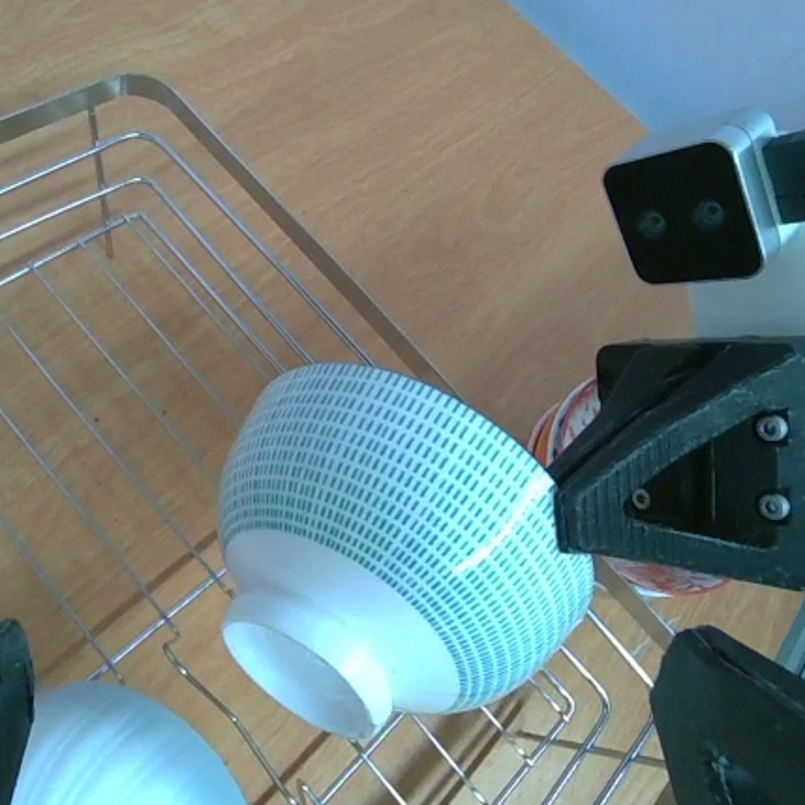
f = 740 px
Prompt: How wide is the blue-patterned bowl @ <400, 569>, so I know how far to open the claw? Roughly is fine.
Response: 4 inches

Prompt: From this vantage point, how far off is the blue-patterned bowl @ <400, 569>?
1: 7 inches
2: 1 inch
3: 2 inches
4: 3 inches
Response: 1

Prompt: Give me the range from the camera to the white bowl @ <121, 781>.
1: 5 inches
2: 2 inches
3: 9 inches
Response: 3

